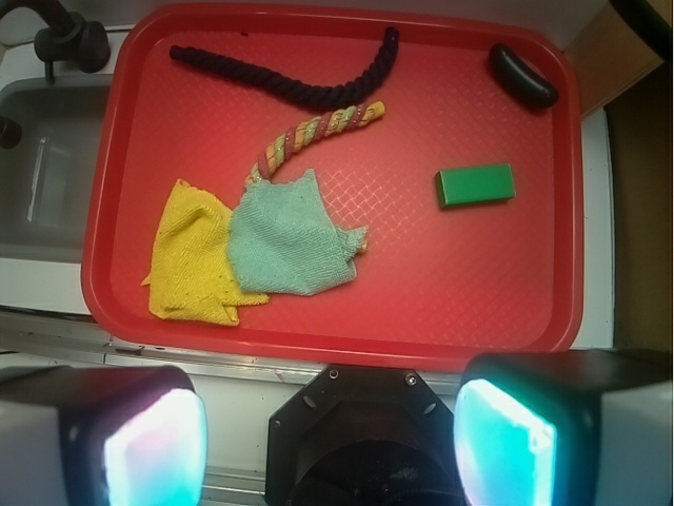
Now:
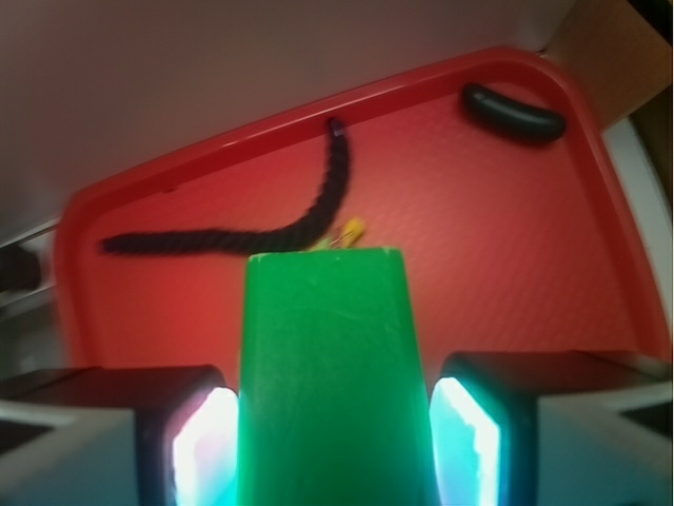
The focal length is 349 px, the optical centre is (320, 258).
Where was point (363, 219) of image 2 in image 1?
[385, 106]
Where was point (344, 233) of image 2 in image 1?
[368, 108]
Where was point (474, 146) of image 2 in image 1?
[487, 91]
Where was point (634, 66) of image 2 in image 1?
[618, 67]
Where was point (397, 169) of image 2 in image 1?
[425, 84]
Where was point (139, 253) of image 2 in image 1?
[201, 68]
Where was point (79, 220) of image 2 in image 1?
[162, 27]
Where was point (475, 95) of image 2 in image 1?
[501, 51]
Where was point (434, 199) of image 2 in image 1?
[443, 115]
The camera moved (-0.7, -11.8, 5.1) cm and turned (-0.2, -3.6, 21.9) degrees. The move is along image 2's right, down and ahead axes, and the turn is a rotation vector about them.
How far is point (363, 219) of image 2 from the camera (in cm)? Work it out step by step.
Match in image 1: (385, 106)
Lens distortion: small
Corrected for the turn = (385, 106) rotated by (0.2, 3.6, -21.9) degrees = (345, 86)
Shift in y = 86 - 219 = -133 px
Pixels from centre = 86 - 258 = -172 px
Depth = (focal length × move down - pixels from centre × move ahead) / shift = (349 × (-11.8) - (-172) × 5.1) / (-133) = (-4118.2 - (-877.2)) / (-133) = -3241 / (-133) = 24.4 cm
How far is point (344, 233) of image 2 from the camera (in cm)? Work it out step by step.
Match in image 1: (368, 108)
Lens distortion: small
Corrected for the turn = (368, 108) rotated by (0.2, 3.6, -21.9) degrees = (330, 94)
Shift in y = 94 - 233 = -139 px
Pixels from centre = 94 - 258 = -164 px
Depth = (focal length × move down - pixels from centre × move ahead) / shift = (349 × (-11.8) - (-164) × 5.1) / (-139) = (-4118.2 - (-836.4)) / (-139) = -3281.8 / (-139) = 23.6 cm
